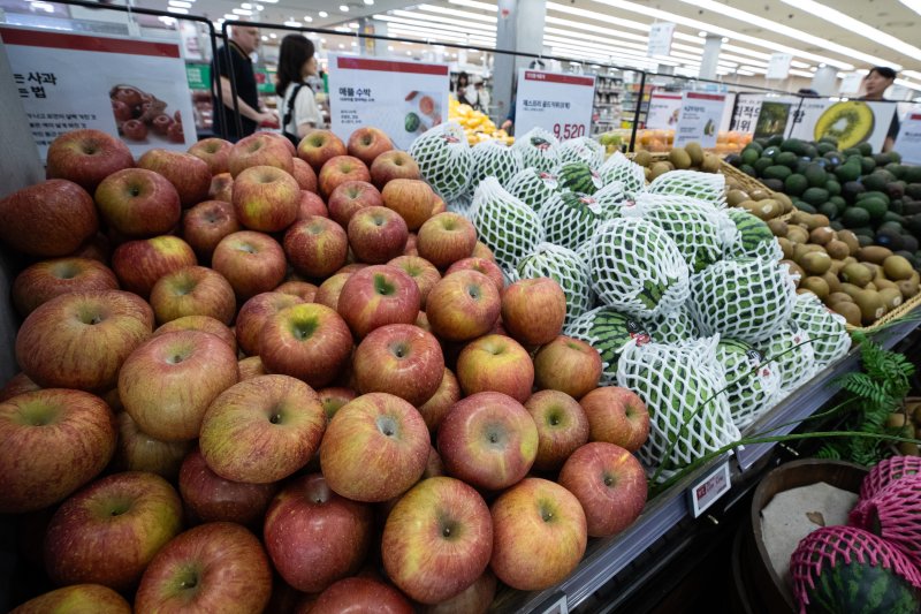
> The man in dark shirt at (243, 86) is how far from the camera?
around 381 cm
